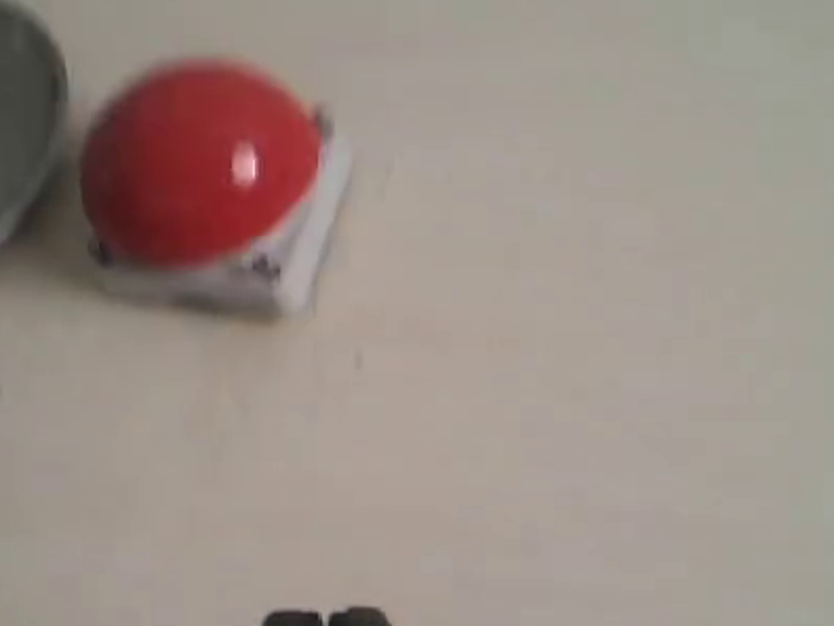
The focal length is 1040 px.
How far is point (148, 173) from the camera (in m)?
0.359
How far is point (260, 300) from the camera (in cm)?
37.6
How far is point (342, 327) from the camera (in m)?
0.381
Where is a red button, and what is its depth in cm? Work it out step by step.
Pixel: (203, 152)
Edge pixels: (111, 247), (274, 83)
Span in pixels = √((274 − 111)² + (247 − 83)²) = 231 px
True span ≈ 8.2 cm
Depth = focal length × true span / span in pixels = 1040 × 8.2 / 231 = 36.9 cm
